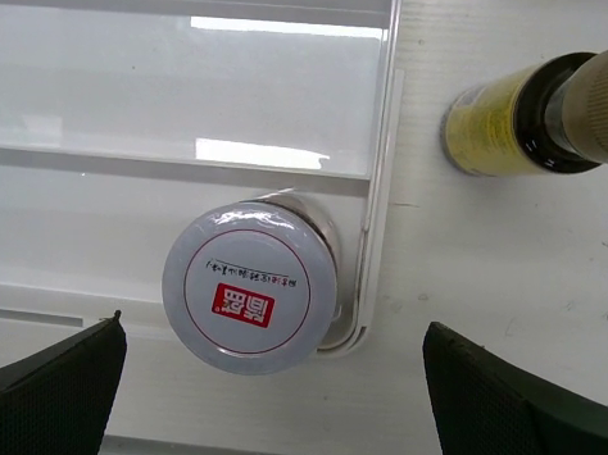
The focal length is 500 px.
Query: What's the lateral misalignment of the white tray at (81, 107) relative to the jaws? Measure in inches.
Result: left by 4.2 in
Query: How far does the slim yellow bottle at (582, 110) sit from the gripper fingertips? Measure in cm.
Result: around 10.1 cm
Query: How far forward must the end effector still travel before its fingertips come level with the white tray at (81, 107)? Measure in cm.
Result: around 15.1 cm
